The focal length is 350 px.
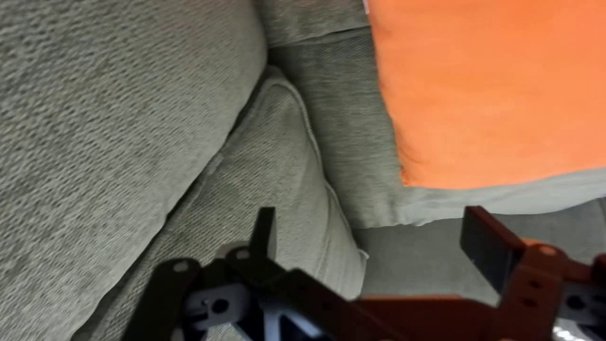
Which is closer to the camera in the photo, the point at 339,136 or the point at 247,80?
the point at 247,80

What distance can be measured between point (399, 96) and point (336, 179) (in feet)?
1.119

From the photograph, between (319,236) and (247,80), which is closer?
(247,80)

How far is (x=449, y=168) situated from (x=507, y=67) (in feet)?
0.401

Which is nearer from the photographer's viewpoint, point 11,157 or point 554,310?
point 554,310

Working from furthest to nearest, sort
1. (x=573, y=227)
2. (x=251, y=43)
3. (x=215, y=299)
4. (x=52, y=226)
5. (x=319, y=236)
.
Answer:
1. (x=573, y=227)
2. (x=319, y=236)
3. (x=251, y=43)
4. (x=52, y=226)
5. (x=215, y=299)

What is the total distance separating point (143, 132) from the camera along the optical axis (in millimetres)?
224

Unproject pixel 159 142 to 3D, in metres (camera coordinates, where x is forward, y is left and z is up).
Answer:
(0.239, 0.101, 0.021)

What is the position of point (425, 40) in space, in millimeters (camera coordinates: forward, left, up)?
(246, -85, 94)

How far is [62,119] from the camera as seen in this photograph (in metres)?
0.177

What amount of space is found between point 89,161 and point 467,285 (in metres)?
0.806

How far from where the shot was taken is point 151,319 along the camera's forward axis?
86mm

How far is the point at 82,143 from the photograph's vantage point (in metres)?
0.189

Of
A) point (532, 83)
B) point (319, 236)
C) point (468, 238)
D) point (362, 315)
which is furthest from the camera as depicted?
point (319, 236)

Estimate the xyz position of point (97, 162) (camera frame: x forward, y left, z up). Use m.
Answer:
(0.201, 0.120, 0.006)

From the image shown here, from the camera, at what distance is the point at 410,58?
26.3 centimetres

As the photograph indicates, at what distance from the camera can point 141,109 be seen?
219 mm

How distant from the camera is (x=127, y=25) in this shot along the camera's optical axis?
0.197 meters

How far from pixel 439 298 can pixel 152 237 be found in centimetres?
25.5

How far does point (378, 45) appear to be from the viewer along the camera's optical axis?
274 mm

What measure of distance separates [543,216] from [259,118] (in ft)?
2.464

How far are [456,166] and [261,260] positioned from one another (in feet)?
0.922

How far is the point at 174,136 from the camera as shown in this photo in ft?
0.826
